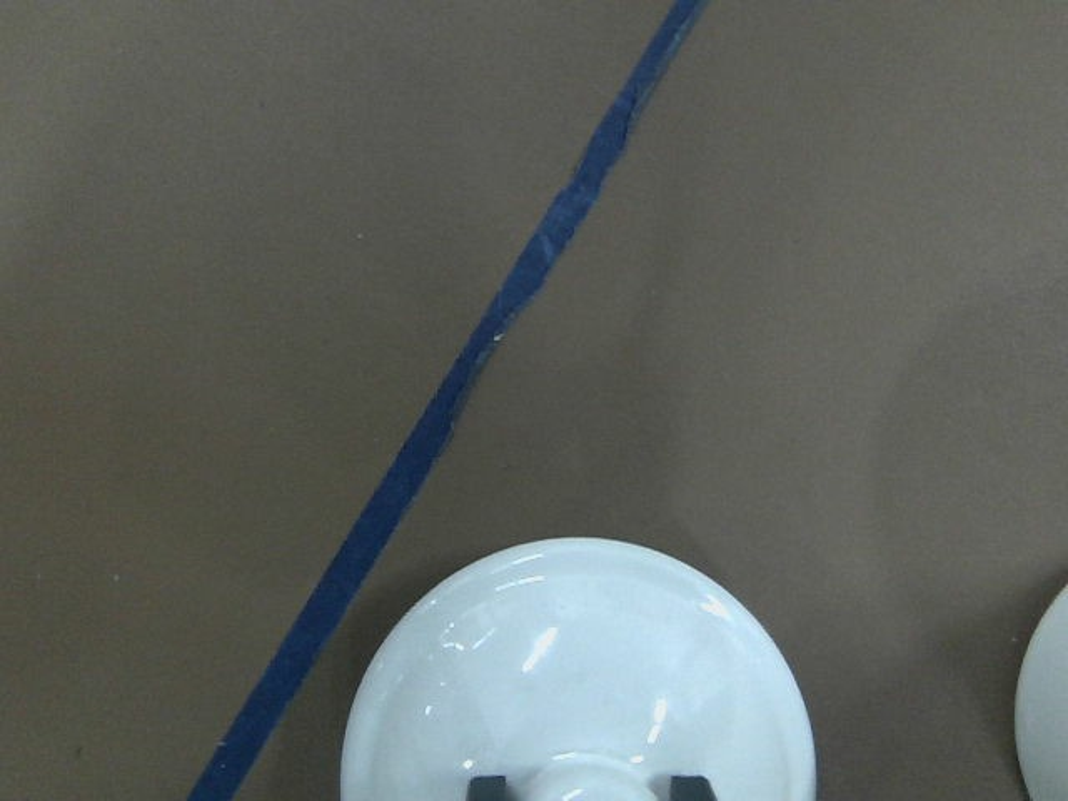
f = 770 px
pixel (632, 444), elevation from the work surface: 0 cm
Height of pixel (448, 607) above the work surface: 2 cm
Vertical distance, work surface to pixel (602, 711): 3 cm
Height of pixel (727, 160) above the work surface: 0 cm
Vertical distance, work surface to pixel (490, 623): 2 cm
